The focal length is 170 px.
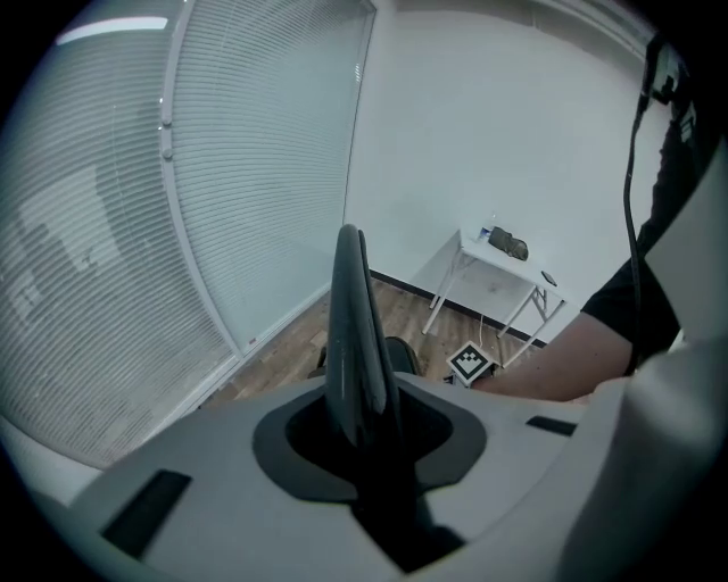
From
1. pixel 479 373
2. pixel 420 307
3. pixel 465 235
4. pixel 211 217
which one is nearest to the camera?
pixel 479 373

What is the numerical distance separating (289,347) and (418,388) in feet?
3.910

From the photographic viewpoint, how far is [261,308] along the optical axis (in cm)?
94.7

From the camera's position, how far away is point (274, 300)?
1035mm

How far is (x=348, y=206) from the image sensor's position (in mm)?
1354

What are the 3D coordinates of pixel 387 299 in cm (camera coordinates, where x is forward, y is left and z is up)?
(164.2, -21.8, -8.3)

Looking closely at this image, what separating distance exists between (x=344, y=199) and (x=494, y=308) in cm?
170.2

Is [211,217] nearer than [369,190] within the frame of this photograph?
Yes

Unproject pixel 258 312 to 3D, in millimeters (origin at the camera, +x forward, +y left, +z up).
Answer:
(937, 638, -128)

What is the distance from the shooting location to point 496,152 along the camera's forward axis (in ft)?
2.754

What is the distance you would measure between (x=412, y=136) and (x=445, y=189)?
18.85 inches

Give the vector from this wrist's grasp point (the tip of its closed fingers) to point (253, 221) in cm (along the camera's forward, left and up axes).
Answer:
(58.1, 53.1, 38.2)

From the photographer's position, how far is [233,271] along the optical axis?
0.697 m

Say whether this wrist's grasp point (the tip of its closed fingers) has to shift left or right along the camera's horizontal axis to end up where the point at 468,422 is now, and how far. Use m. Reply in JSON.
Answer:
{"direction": "right", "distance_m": 0.033}

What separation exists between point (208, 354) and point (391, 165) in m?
1.778

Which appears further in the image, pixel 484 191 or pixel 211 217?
pixel 484 191

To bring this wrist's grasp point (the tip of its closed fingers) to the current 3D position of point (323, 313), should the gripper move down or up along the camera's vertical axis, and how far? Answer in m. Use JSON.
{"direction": "down", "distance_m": 0.131}

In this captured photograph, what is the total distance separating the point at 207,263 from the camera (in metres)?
0.564

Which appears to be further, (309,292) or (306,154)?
(309,292)

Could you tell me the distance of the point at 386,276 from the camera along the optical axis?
1797 mm

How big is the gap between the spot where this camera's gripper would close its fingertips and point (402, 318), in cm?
139.7

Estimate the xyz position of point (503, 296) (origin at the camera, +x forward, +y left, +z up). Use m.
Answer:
(1.350, -1.295, -0.049)

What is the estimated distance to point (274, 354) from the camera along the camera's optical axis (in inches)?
40.39

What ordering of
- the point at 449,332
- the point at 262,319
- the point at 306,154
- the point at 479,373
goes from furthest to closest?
the point at 449,332
the point at 262,319
the point at 306,154
the point at 479,373

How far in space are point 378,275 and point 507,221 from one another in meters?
1.298

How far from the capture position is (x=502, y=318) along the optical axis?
4.770 ft

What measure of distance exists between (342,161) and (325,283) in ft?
3.287
